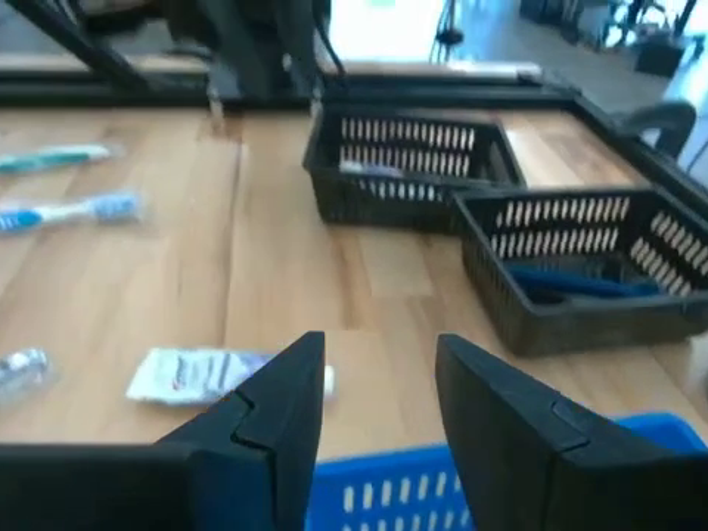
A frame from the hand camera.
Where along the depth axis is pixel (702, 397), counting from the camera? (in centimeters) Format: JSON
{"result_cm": 26.8}
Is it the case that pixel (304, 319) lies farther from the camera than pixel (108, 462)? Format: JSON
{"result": true}
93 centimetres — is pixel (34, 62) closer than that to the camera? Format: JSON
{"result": true}
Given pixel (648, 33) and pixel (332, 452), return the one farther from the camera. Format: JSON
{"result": "pixel (648, 33)"}
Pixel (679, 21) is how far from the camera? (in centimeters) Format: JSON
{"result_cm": 378.7}
